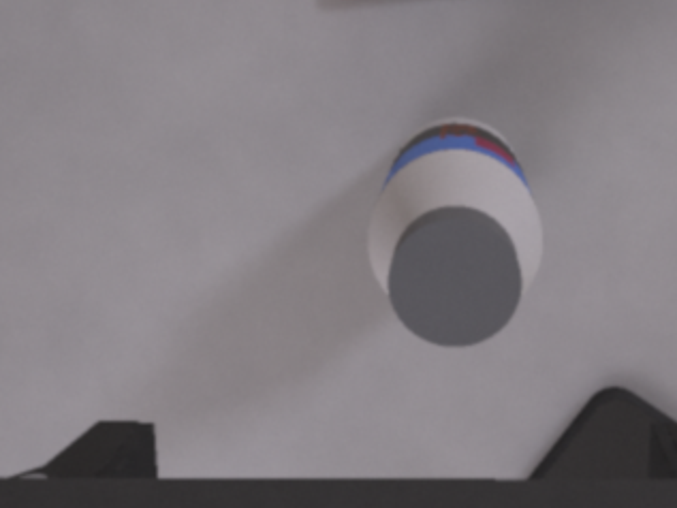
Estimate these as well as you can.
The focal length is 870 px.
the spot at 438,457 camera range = 33.0 centimeters
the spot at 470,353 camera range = 31.7 centimeters
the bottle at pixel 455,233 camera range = 19.0 centimeters
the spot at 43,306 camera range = 33.3 centimeters
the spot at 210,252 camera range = 31.9 centimeters
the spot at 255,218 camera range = 31.3 centimeters
